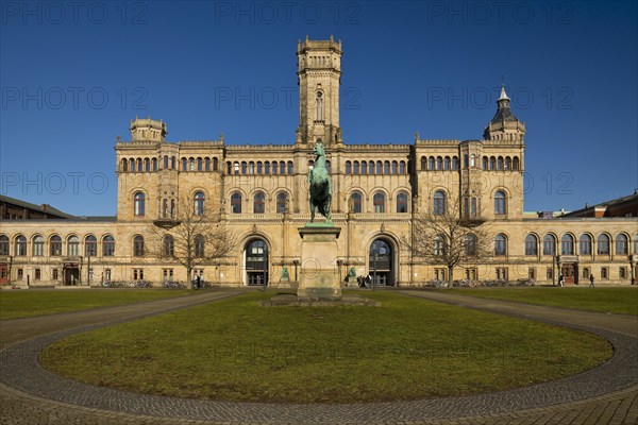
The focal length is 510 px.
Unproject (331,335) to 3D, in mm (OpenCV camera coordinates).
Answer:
(401, 4026, 16797)

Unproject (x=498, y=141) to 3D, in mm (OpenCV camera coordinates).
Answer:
(26074, -10290, 74562)

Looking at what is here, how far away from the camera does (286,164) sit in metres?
75.9

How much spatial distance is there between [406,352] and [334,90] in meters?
67.8

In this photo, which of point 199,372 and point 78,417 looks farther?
point 199,372

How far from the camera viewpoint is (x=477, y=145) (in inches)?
2879

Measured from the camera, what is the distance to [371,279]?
236ft

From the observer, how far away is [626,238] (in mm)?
74062

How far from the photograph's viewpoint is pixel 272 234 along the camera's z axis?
236 feet

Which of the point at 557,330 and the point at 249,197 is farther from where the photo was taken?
the point at 249,197

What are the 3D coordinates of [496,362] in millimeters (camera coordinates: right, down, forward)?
(4408, 3746, 12758)

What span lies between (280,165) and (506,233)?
34.1 m

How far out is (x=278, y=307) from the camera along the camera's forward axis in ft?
89.0

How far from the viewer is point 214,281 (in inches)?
2852

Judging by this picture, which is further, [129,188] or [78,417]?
[129,188]

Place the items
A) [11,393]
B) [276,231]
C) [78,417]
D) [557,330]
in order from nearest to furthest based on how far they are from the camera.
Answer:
1. [78,417]
2. [11,393]
3. [557,330]
4. [276,231]

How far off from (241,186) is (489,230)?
36345mm

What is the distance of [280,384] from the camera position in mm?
10562

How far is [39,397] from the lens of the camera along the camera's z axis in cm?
980

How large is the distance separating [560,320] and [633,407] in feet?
49.4

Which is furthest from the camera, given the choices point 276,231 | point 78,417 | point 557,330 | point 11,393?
point 276,231

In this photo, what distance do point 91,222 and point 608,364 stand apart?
7394cm

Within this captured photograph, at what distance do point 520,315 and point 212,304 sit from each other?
1845 centimetres
